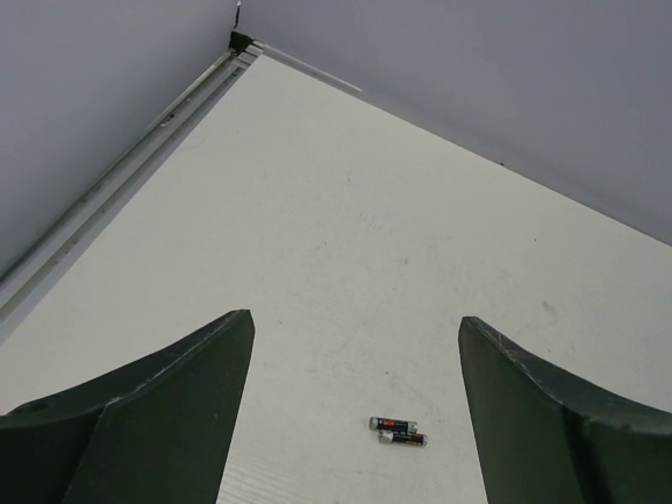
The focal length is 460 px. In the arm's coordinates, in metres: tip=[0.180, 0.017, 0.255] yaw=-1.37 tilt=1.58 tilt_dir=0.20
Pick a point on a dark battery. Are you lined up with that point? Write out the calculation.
Dark battery: pixel (401, 426)
Where the gripper would land if lowered straight down: (244, 498)
Gap right in the picture ≈ 0.121 m
Gap up in the picture ≈ 0.066 m
Picture right, in the arm's axes = (cos(yaw), sin(yaw)) = (cos(-1.37), sin(-1.37)) = (0.199, -0.980)
Picture up, in the arm's axes = (-sin(yaw), cos(yaw)) = (0.980, 0.199)
Move = gap right × picture right + gap up × picture up = 0.121 × (0.199, -0.980) + 0.066 × (0.980, 0.199) = (0.089, -0.105) m
Goal = tip + move = (0.180, 0.017) + (0.089, -0.105) = (0.269, -0.088) m
Distance to move = √(0.089² + (-0.105)²) = 0.138 m
Lined up (within 0.02 m)? 0.138 ≥ 0.02, so no
